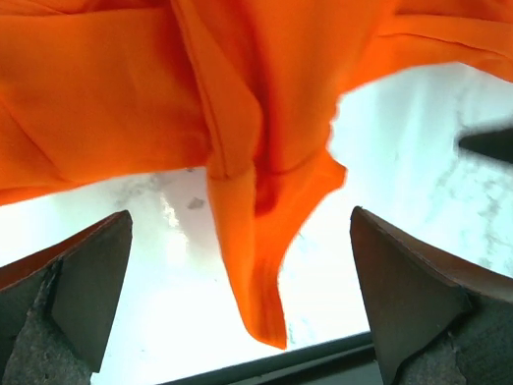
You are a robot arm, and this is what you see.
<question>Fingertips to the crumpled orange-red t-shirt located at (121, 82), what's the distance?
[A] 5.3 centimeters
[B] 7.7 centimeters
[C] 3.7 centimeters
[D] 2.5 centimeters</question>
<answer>[B]</answer>
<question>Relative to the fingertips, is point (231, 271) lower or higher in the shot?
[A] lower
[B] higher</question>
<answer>[A]</answer>
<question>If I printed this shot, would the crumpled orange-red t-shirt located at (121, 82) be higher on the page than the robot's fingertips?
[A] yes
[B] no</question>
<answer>[A]</answer>
